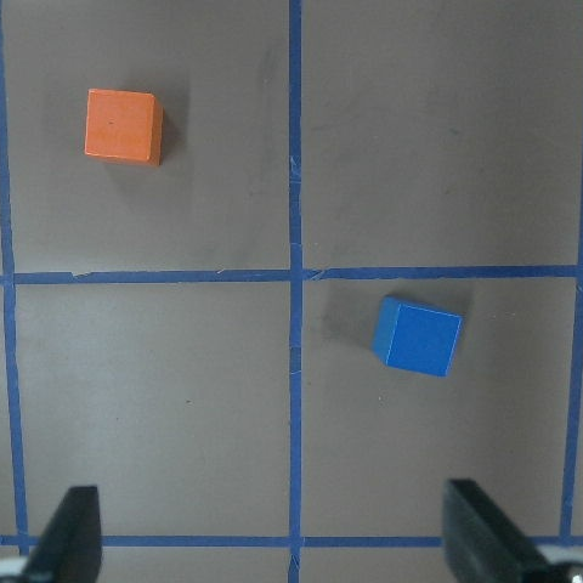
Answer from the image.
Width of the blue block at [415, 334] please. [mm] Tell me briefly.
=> About 61 mm across.
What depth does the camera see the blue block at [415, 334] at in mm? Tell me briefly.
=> 426 mm or so.
